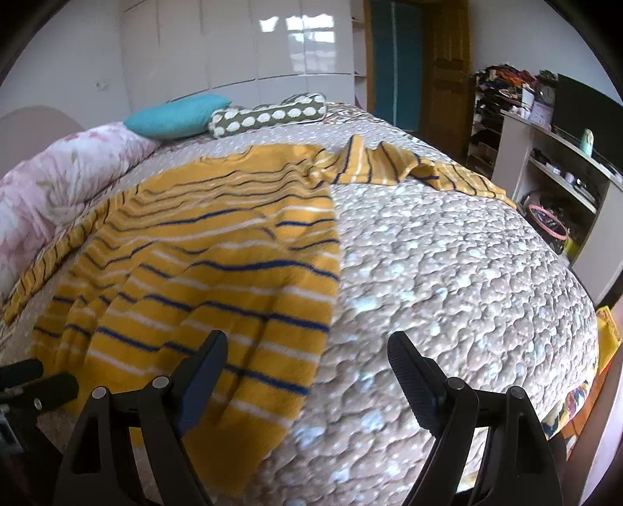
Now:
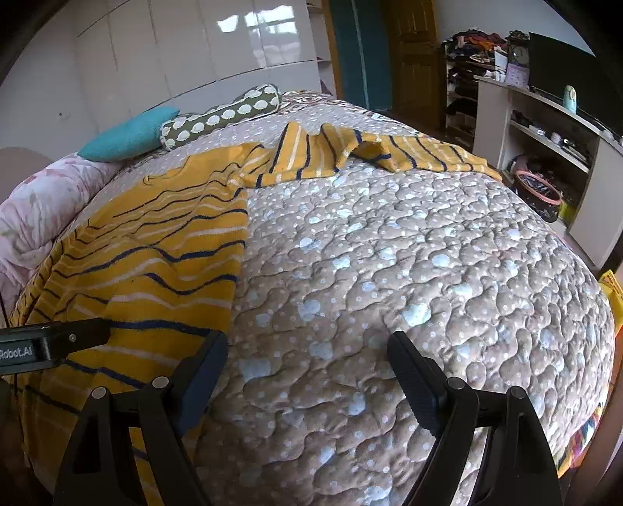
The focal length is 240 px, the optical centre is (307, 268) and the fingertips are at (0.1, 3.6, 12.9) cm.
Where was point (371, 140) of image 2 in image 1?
[426, 163]
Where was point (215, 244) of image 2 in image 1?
[312, 218]
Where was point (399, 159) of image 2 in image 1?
[442, 181]
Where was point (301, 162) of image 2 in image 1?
[366, 169]
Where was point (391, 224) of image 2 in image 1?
[441, 225]
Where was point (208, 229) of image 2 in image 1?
[304, 206]
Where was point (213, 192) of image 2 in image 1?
[296, 178]
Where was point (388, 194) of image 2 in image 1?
[436, 205]
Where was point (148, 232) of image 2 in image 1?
[232, 201]
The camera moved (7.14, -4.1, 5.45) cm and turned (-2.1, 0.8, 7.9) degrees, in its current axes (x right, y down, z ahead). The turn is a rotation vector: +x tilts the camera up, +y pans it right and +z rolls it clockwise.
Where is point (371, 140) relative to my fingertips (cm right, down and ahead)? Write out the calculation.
Same point in image 1: (426, 163)
Lens distortion: too large to triangulate
Estimated depth ≈ 22.2 cm
Right of the camera ≈ 6.7 cm
Down from the camera ≈ -13.5 cm
From the fingertips = (right, down, depth) - fingertips = (6.7, -13.5, 22.2) - (0.1, 3.6, 12.9) = (6.6, -17.1, 9.3) cm
Between the fingers? no
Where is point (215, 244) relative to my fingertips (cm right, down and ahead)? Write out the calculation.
Same point in image 1: (312, 218)
Lens distortion: small
With the camera's turn undone = (312, 218) rotated by (2.1, -0.8, -7.9) degrees = (301, 209)
Parallax in x = 301 - 215 = 86 px
Pixels from centre = 301 - 307 = -6 px
Depth = (focal length · move right - pixels from centre · move ahead) / parallax = (240 · 7.14 - (-6) · 5.45) / 86 = (1713.6 - (-32.7)) / 86 = 1746.3 / 86 = 20.3 cm
Right of the camera ≈ -8.2 cm
Down from the camera ≈ -2.1 cm
From the fingertips = (right, down, depth) - fingertips = (-8.2, -2.1, 20.3) - (0.1, 3.6, 12.9) = (-8.3, -5.7, 7.4) cm
Between the fingers? no
